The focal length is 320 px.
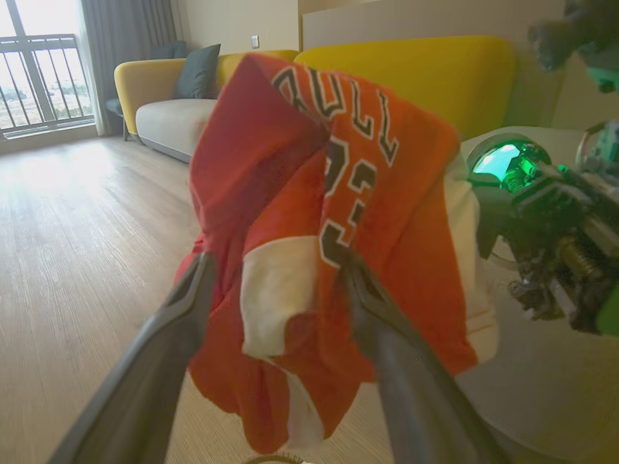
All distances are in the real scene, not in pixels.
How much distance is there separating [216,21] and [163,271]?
9.036ft

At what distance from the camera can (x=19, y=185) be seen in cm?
182.3

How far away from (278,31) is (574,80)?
1.929 meters

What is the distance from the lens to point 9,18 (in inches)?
101.42

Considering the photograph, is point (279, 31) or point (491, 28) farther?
point (279, 31)

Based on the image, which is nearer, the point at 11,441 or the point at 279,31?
the point at 11,441

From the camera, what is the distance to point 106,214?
1.407 m

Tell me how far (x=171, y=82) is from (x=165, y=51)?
821 mm

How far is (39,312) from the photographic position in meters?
0.855

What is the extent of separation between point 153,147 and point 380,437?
2.418 metres

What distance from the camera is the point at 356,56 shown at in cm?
152.4

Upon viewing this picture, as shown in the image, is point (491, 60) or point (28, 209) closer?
point (491, 60)

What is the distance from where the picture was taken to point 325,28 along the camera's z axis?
1.968m

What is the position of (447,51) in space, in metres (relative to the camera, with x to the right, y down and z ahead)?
(0.533, -0.701, 1.231)

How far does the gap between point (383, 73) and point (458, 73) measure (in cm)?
33.4

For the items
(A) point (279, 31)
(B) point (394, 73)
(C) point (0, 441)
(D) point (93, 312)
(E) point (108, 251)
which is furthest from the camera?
(A) point (279, 31)

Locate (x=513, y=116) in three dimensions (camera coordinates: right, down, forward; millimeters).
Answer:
(827, -469, 1310)

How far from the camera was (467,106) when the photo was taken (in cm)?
124.6

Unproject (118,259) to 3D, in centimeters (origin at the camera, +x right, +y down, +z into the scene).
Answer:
(-68.3, 9.9, 108.4)

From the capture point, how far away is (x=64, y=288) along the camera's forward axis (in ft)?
3.105

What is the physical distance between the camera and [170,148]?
2.041 m

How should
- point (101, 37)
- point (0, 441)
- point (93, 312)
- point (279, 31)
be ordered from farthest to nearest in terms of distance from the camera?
1. point (101, 37)
2. point (279, 31)
3. point (93, 312)
4. point (0, 441)

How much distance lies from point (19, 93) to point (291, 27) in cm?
270.6
